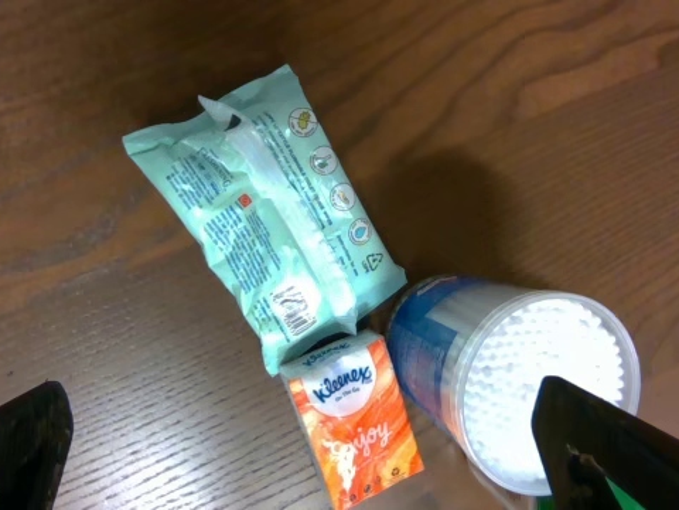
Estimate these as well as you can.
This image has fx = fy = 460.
Query: what depth is the mint wipes pack at column 263, row 213 at
Result: ~8.1 in
Query: Find the depth of the orange Kleenex pack at column 351, row 411.
Result: ~8.5 in
Query: I'm trying to figure out if the spot at pixel column 460, row 204 or the spot at pixel column 120, row 70 is closer to the camera. Which?
Result: the spot at pixel column 120, row 70
Query: Depth to the spot at pixel column 276, row 420, please.
Result: ~9.4 in
Query: I want the one farther from the camera, the spot at pixel column 618, row 276 or the spot at pixel column 460, row 410.
Result: the spot at pixel column 618, row 276
Query: How far is the spot at pixel column 61, row 121 from me, looking through this camera?
Result: ~7.8 in
